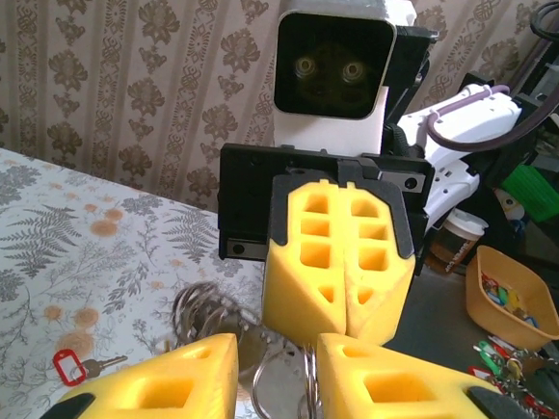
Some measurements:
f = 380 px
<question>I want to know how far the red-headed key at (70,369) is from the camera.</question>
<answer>40.5 cm.</answer>
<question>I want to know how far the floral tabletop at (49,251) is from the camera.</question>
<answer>52.4 cm.</answer>
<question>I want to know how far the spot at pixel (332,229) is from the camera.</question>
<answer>13.0 cm.</answer>
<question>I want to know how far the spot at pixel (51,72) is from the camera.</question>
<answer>66.5 cm.</answer>
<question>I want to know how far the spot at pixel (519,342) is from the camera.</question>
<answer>69.7 cm.</answer>
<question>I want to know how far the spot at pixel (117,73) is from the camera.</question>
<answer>66.3 cm.</answer>
